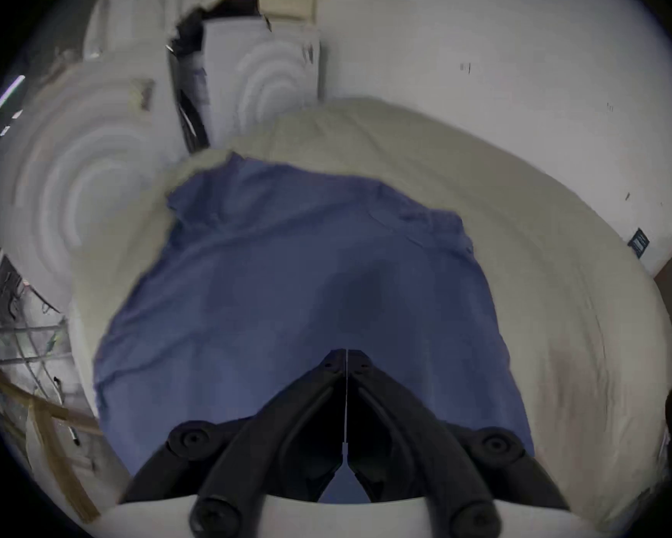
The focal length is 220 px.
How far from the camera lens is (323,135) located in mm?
357

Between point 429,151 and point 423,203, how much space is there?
193 mm

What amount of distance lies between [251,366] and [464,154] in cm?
53.2

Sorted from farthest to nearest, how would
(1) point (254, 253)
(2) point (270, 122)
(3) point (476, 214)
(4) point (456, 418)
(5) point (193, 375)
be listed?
(2) point (270, 122) > (3) point (476, 214) > (1) point (254, 253) > (5) point (193, 375) > (4) point (456, 418)

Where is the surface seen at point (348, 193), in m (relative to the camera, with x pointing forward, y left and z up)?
(0.252, -0.014, 0.091)

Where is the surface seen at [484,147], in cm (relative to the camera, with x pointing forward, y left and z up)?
(46.1, -42.3, 34.8)

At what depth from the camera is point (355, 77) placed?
71.6 centimetres

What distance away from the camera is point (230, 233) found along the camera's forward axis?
221 mm

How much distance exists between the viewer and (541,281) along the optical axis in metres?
0.189

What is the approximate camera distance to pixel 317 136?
353mm

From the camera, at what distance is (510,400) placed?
0.119 meters

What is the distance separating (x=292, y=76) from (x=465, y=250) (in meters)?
0.831

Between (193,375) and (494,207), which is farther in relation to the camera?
(494,207)

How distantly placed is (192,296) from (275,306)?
8.7 cm

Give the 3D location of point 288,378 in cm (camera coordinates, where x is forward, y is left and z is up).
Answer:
(14.7, 3.6, -8.1)

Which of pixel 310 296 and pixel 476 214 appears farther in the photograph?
pixel 476 214

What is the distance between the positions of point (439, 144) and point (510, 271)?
1.123 ft

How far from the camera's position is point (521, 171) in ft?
1.334

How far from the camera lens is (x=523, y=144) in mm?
551

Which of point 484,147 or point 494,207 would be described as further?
point 484,147

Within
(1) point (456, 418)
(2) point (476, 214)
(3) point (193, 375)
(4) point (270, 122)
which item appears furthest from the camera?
(4) point (270, 122)

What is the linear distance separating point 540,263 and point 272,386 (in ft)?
1.121

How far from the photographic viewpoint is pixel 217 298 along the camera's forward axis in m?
0.181
